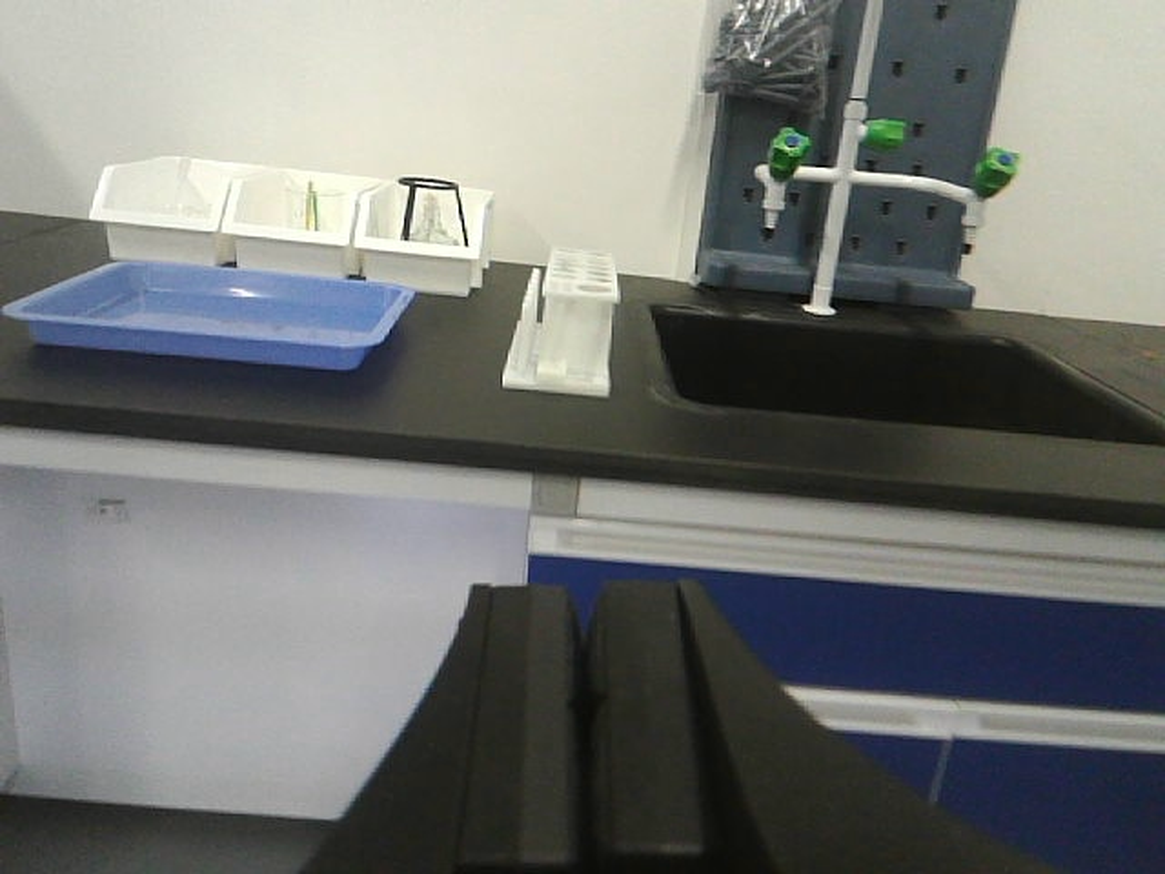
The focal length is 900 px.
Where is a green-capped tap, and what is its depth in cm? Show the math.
Position in the image: (790, 144)
Endpoints: (772, 173), (798, 132)
Span in the image = sqrt((798 - 772)^2 + (173 - 132)^2) = 49 px
Actual span: about 5.2 cm
Distance = focal length * actual span / span in the image = 900 * 5.2 / 49 = 95.5 cm
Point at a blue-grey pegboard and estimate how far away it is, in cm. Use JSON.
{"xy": [940, 50], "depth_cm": 127.0}
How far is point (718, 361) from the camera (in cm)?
122.6
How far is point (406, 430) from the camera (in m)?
0.719
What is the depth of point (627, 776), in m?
0.085
